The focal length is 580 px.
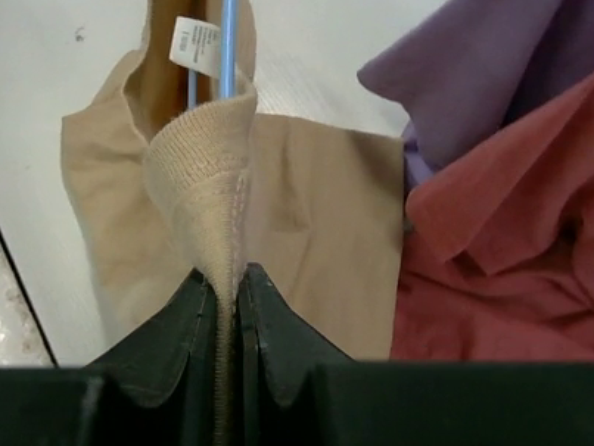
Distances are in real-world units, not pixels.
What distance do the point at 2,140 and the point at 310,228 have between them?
0.939 ft

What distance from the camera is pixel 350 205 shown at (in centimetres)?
48.7

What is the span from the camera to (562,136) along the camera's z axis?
1.057ft

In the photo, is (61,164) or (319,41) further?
(319,41)

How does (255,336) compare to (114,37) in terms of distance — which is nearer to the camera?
(255,336)

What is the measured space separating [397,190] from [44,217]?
302 mm

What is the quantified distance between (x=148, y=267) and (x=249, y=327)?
1.104 feet

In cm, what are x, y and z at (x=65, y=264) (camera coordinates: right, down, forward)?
(-19.0, 3.4, 46.2)

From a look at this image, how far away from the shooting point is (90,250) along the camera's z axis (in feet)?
1.536

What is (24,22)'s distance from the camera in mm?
535

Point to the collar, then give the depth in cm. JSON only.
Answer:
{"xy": [205, 172], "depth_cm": 12.8}

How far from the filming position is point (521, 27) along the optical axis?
0.350m

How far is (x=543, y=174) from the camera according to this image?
35.5 cm

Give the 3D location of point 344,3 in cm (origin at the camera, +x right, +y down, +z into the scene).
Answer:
(4.7, -22.3, 58.7)

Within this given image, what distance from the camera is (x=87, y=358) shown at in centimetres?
44.0

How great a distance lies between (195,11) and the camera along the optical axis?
207mm

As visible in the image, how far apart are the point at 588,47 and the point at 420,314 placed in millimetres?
216

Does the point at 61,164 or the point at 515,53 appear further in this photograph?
the point at 61,164
